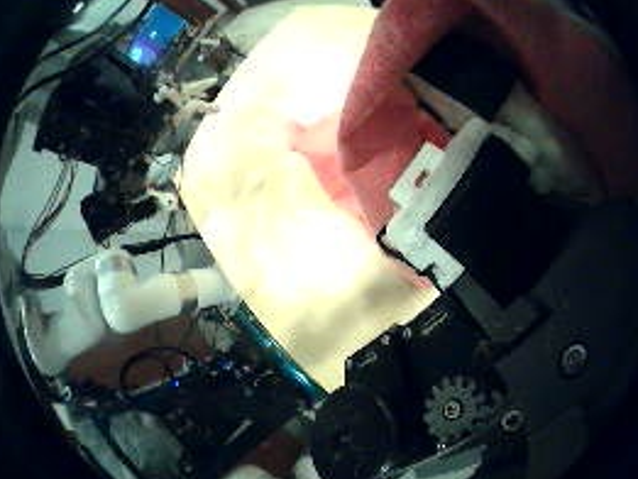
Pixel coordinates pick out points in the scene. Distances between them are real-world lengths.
[INFO] d(the spot at pixel 316,292, the spot at pixel 343,338): 9.2 cm
[INFO] the spot at pixel 292,316 ↔ the spot at pixel 226,111 distance: 55.6 cm
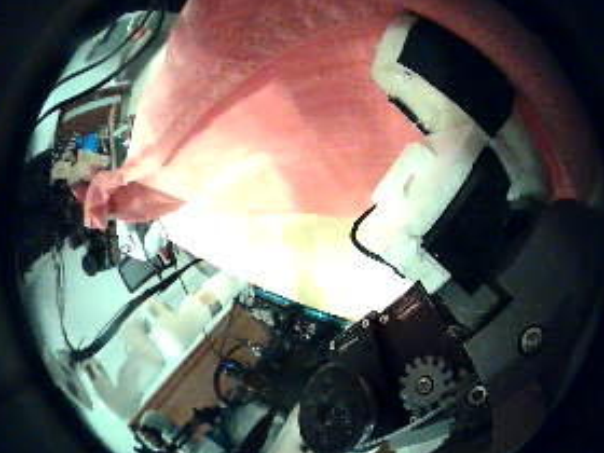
[INFO] d(the spot at pixel 231,223, the spot at pixel 180,313): 28.1 cm
[INFO] the spot at pixel 208,316 ↔ the spot at pixel 212,229 distance: 23.8 cm
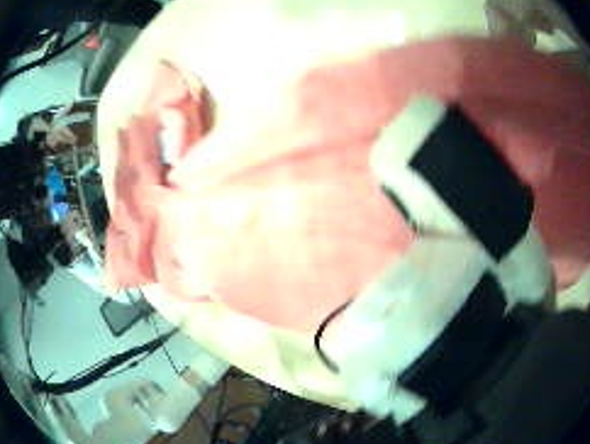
[INFO] d(the spot at pixel 206,354, the spot at pixel 284,157): 57.6 cm
[INFO] the spot at pixel 288,272 ↔ the spot at pixel 227,93 distance: 16.5 cm
